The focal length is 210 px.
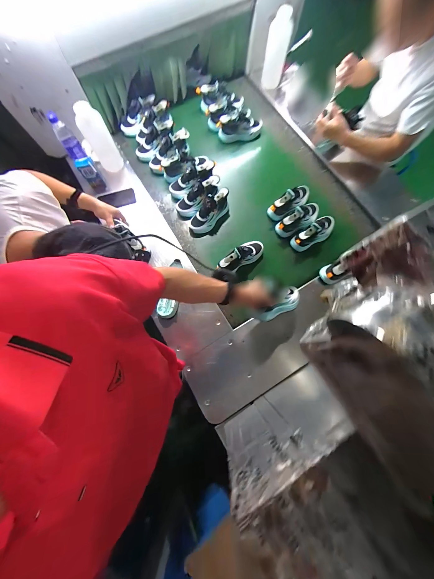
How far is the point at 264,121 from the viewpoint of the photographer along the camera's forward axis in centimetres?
101.3

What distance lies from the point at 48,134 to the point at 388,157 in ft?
4.74

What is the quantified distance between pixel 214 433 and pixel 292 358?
0.97 meters

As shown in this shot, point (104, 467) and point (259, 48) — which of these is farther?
point (259, 48)

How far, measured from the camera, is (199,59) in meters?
0.99

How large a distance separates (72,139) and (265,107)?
892 mm

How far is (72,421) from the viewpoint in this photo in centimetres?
17.6

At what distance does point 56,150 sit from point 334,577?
149.5 cm

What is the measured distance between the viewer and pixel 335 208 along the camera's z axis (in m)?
0.95

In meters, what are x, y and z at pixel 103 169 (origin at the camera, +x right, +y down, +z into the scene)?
(-0.528, -0.555, 0.977)

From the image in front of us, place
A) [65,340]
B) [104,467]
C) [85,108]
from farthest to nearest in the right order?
[85,108] > [104,467] > [65,340]

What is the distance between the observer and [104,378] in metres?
0.22

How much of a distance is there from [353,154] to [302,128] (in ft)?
0.93

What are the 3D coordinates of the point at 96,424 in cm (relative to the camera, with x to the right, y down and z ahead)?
(-11.8, 13.2, 20.6)

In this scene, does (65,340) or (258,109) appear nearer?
(65,340)

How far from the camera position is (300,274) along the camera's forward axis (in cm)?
89.7

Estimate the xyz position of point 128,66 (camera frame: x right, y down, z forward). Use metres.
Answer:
(-0.366, -0.919, 0.870)

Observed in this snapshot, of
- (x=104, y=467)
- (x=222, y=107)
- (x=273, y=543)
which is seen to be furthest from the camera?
(x=222, y=107)

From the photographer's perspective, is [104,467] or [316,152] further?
[316,152]

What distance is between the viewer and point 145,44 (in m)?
0.79

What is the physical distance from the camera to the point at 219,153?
3.470 feet

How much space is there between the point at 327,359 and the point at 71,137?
3.705ft

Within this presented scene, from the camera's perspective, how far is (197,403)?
720mm
